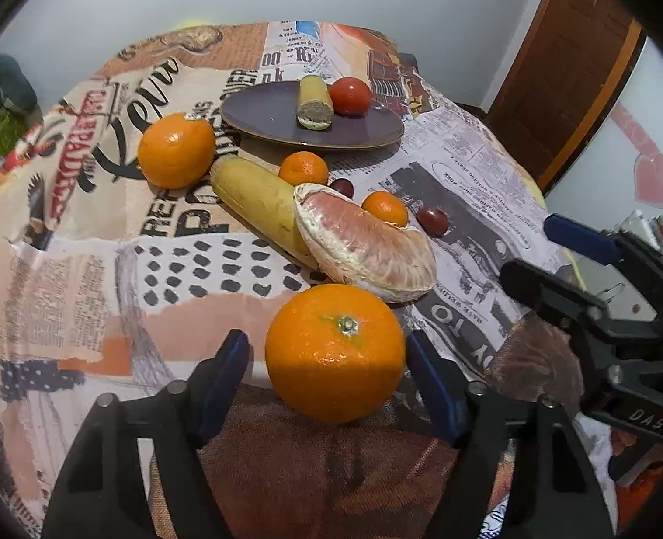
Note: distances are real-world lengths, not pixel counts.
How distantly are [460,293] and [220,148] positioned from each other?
0.760ft

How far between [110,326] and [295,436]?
12.3cm

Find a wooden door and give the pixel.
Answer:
(567, 70)

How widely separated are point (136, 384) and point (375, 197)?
0.186 m

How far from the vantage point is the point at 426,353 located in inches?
3.71

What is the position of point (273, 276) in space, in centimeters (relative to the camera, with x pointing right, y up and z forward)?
(-3.4, -0.4, 15.7)

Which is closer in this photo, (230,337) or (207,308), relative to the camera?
(230,337)

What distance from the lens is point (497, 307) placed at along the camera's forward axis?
176 millimetres

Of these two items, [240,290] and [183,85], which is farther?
[183,85]

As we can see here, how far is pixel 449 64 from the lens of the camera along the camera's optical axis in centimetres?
128.1

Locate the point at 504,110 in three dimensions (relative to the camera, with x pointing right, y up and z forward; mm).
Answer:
(1360, 1226, 1495)

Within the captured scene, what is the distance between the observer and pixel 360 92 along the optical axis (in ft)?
0.823

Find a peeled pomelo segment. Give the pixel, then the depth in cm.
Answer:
(366, 249), 12.7 cm

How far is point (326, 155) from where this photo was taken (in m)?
0.225

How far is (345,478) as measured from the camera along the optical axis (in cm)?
9.4

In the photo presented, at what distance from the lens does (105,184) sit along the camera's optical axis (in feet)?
0.545

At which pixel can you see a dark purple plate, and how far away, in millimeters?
(262, 113), 242 millimeters

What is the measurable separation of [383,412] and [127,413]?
0.370ft

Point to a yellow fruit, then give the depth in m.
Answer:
(257, 205), 0.152 m

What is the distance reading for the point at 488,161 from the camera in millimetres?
287

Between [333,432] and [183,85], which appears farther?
[183,85]

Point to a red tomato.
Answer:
(350, 97)
